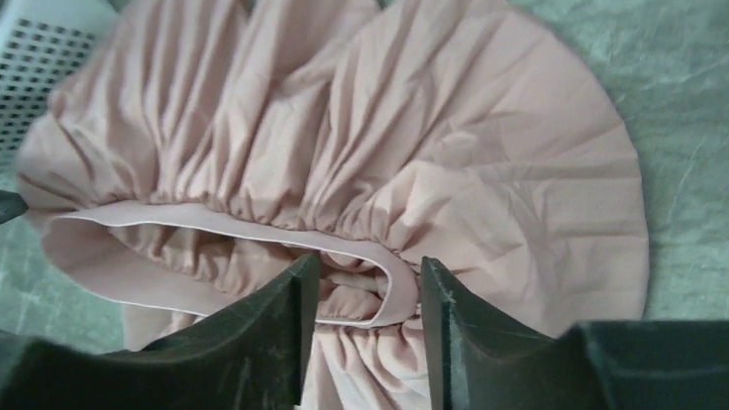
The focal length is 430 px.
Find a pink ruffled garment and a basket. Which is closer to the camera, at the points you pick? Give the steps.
Pink ruffled garment: pixel (327, 124), depth ≈ 26.3 cm
Basket: pixel (52, 13), depth ≈ 32.7 cm
Comparison: 26.3 < 32.7
Closer to the camera: pink ruffled garment
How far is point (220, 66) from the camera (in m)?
0.292
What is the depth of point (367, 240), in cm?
23.0
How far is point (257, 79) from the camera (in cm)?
26.5
